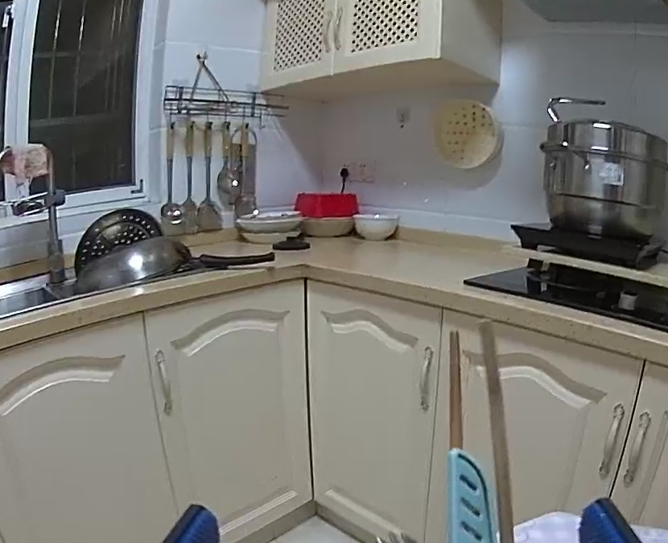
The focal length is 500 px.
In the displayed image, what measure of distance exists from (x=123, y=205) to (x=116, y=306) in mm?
711

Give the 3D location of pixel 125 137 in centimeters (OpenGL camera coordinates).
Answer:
(-69.0, 46.5, -150.5)

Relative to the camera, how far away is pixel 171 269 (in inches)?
43.57

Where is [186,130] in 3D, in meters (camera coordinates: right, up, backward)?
(-0.491, 0.479, -1.556)

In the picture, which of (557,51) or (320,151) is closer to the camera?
(557,51)

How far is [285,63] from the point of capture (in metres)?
1.613

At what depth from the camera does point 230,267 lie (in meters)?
1.144

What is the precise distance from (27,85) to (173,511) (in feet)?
4.234

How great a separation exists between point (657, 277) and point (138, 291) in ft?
3.243

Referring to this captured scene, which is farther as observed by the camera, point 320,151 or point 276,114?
point 320,151

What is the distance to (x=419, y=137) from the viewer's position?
5.337ft

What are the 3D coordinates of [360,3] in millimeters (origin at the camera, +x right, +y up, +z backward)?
(53, 819, -1345)

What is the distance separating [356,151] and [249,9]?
27.29 inches

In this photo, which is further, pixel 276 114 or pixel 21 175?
pixel 276 114

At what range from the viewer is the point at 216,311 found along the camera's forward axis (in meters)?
1.078

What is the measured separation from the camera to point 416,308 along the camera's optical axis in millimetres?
1007

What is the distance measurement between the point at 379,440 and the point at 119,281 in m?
0.716

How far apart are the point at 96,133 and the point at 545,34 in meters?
1.386

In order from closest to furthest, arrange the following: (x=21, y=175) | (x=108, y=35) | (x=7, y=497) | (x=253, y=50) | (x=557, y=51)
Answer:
(x=7, y=497) < (x=21, y=175) < (x=557, y=51) < (x=108, y=35) < (x=253, y=50)

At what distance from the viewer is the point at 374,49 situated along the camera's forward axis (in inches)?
52.41

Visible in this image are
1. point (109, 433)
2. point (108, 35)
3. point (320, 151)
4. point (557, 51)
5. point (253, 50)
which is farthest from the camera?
point (320, 151)

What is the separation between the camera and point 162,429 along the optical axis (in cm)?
100.3

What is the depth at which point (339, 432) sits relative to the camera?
1.241m
